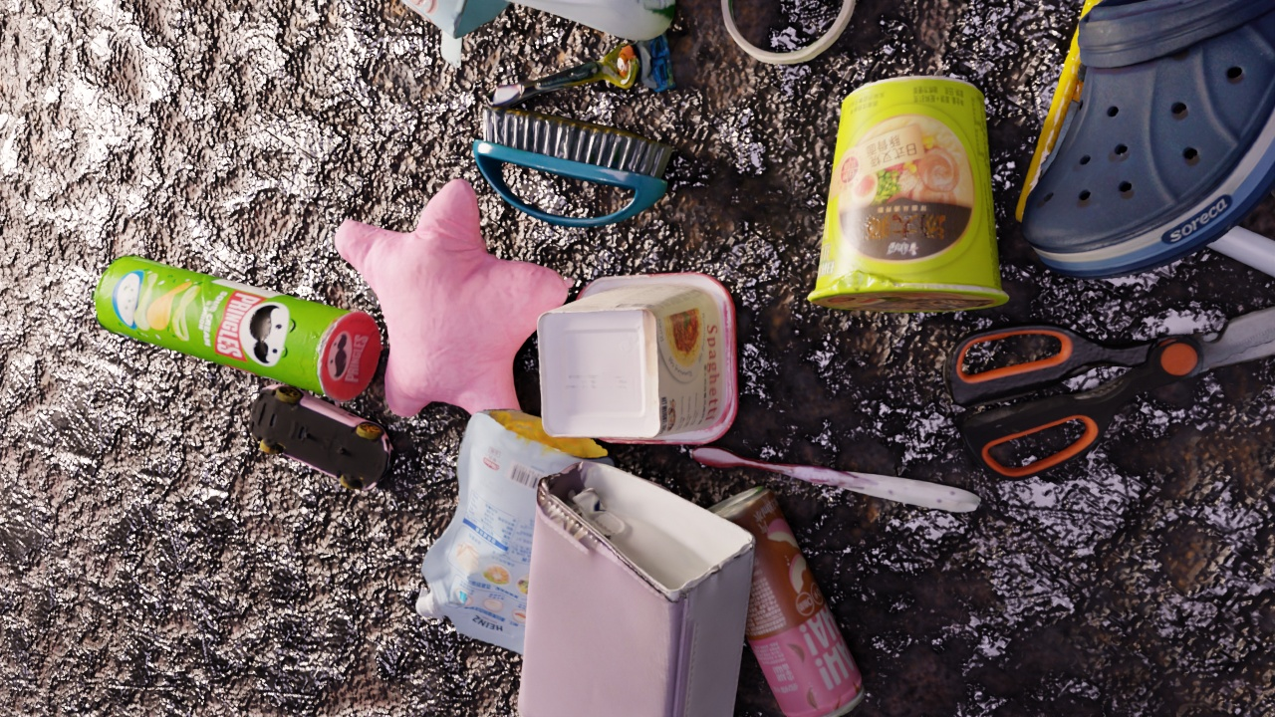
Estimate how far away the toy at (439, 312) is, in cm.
65.2
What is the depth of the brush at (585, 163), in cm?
62.7
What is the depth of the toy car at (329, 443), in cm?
73.1
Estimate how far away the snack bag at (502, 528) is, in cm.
66.2
